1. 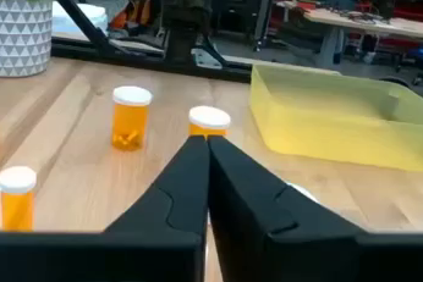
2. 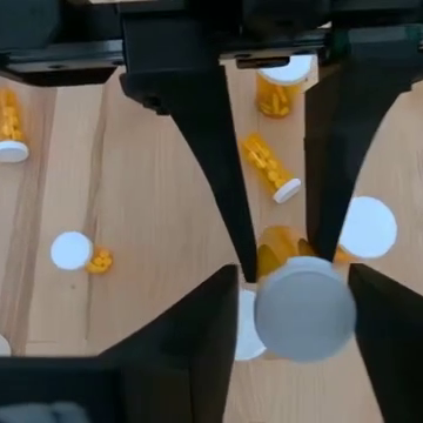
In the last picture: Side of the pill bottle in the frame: right.
